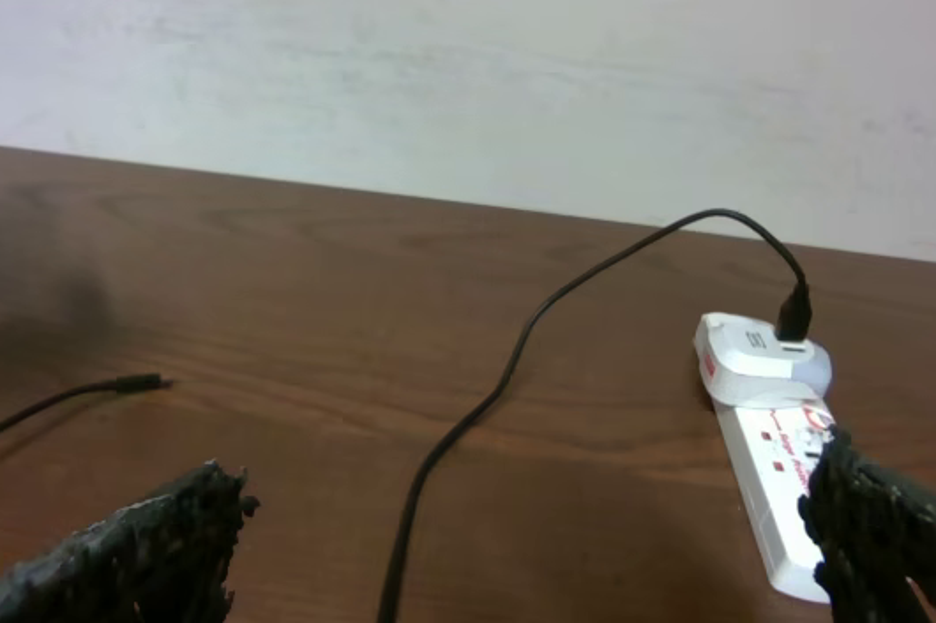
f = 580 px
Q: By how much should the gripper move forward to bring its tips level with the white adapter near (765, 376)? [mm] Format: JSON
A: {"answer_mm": 205}
